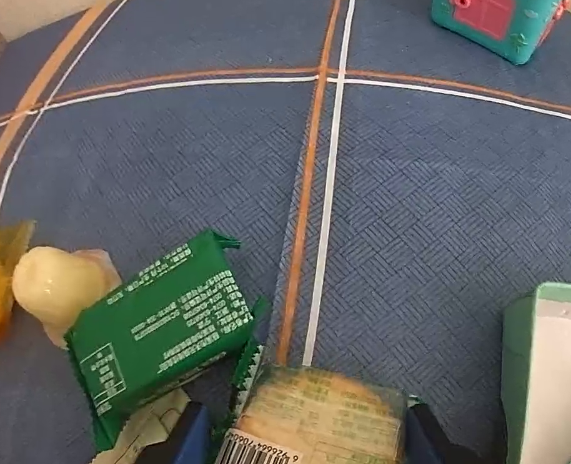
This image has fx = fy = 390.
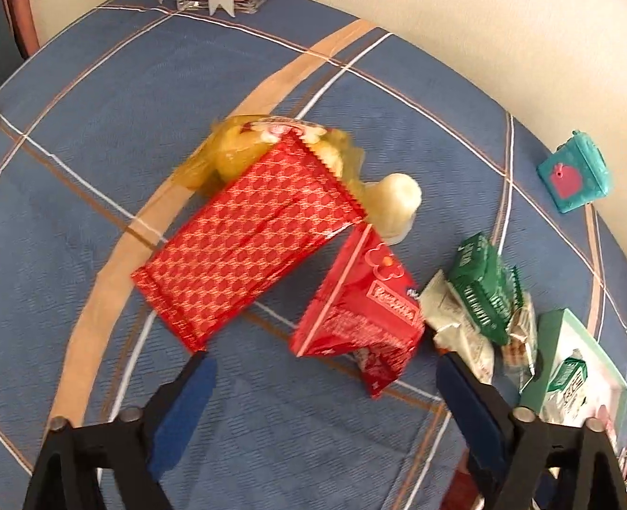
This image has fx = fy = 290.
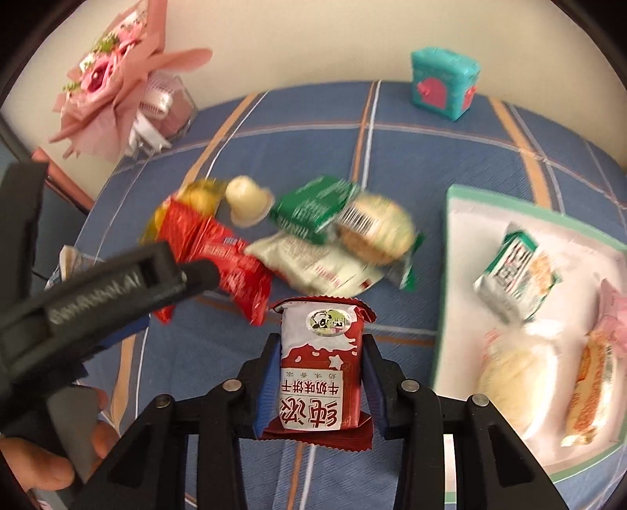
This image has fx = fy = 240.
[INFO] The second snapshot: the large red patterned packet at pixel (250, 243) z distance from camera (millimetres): 140
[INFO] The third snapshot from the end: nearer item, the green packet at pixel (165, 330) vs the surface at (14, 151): green packet at pixel (165, 330)
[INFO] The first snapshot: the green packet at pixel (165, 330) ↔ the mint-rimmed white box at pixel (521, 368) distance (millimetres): 120
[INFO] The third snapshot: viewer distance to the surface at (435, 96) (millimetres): 215
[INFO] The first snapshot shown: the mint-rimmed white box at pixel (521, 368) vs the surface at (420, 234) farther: surface at (420, 234)
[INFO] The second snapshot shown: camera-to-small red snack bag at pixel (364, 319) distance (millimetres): 125
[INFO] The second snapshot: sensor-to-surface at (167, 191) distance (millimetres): 165
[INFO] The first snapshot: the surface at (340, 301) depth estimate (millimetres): 140
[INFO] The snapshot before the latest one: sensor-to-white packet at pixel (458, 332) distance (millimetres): 143
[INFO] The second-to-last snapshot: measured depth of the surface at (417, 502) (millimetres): 137
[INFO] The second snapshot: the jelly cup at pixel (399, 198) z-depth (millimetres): 163
